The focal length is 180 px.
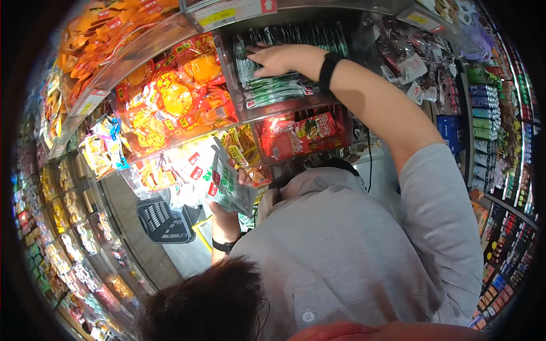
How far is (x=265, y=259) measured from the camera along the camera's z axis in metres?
0.213

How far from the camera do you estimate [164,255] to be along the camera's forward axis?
164.5 cm

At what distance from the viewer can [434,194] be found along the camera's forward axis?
14.4 cm

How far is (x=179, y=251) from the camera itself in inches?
59.39

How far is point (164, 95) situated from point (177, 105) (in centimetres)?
3.6

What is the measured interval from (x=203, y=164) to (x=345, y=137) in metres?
0.477

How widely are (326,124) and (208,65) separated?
15.52 inches

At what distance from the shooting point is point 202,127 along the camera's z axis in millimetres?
308

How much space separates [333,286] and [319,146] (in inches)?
18.70

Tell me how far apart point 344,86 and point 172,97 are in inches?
12.14

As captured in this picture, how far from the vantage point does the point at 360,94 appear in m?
0.206

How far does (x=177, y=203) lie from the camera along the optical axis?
79.1cm

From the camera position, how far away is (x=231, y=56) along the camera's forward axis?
0.341 metres

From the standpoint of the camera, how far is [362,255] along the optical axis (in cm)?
16.1

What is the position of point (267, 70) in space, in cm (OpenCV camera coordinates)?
(-2.1, -20.2, 29.5)

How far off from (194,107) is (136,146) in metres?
0.218

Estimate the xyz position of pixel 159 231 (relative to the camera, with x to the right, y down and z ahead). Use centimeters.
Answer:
(-100.9, 48.2, 117.3)

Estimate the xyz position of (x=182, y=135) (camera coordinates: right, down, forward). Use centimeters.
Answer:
(-19.7, -8.1, 31.4)
